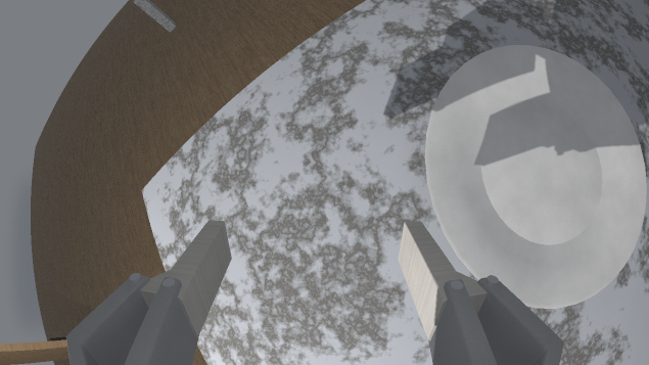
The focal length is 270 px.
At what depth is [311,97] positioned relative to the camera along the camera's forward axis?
0.246 meters

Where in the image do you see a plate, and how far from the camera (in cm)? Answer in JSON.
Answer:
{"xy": [536, 174], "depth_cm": 16.5}

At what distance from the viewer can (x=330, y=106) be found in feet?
0.778

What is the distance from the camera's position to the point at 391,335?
179 mm

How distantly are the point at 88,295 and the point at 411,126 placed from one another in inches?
98.46

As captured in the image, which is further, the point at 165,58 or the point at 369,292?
the point at 165,58

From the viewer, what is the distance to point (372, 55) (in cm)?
23.6

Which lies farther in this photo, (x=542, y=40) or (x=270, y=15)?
(x=270, y=15)

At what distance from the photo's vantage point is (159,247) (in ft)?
0.887

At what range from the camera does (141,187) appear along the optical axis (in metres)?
1.405

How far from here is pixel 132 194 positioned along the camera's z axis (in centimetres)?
142.8

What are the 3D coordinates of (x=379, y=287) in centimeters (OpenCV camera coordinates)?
(4.1, 7.9, 19.1)

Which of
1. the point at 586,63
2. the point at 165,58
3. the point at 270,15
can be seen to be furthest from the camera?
the point at 165,58

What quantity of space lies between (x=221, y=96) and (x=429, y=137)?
4.483ft

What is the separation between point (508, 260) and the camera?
0.505 ft

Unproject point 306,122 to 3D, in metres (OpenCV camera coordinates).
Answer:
(-0.017, -0.054, 0.241)

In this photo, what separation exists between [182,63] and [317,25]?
967mm

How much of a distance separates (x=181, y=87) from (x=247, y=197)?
5.254 feet
